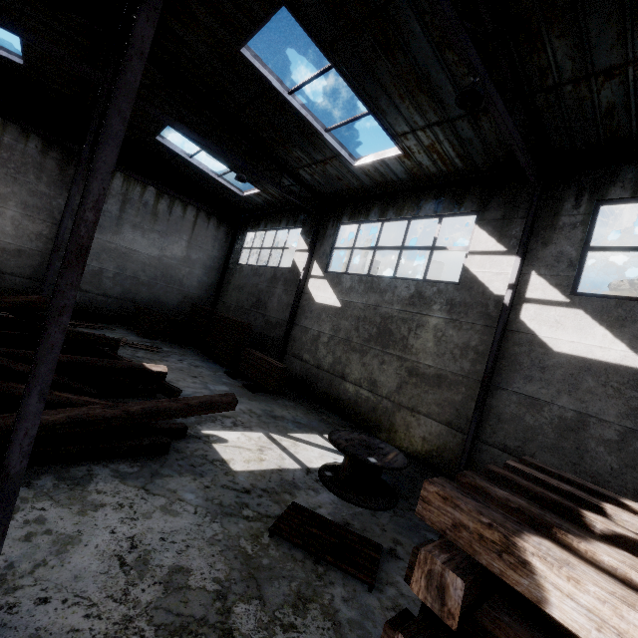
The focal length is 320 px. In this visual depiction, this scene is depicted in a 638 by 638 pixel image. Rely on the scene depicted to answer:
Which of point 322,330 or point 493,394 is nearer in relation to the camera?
point 493,394

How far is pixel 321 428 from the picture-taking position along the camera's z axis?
890cm

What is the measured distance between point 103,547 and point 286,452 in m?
3.82

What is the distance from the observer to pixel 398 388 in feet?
30.3

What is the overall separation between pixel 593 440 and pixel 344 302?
7.57 meters

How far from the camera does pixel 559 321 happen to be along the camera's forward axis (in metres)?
6.77

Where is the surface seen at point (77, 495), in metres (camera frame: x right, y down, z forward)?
(-2.91, 2.13, 3.84)

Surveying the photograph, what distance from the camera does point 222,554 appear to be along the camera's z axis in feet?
11.7

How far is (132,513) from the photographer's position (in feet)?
12.5

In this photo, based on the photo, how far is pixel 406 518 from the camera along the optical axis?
5.41 metres

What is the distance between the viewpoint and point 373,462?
5488mm

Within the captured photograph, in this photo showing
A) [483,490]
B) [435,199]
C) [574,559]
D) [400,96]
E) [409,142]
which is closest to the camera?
[574,559]

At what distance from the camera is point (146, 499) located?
4.10 meters

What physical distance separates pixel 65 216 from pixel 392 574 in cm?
1034

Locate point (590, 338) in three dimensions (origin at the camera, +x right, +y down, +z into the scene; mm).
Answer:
(5399, 386, 6340)

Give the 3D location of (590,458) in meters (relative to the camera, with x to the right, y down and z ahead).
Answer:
(5.08, 2.60, 5.97)

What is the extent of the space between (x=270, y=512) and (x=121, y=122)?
479cm

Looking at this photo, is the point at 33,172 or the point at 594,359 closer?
the point at 594,359

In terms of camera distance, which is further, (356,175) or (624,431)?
(356,175)

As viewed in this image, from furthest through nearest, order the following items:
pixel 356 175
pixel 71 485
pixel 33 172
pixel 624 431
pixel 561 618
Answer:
pixel 33 172 > pixel 356 175 > pixel 624 431 > pixel 71 485 > pixel 561 618

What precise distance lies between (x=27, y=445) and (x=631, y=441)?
8366mm

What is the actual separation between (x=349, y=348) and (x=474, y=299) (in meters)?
4.29

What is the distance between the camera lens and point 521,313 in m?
7.32
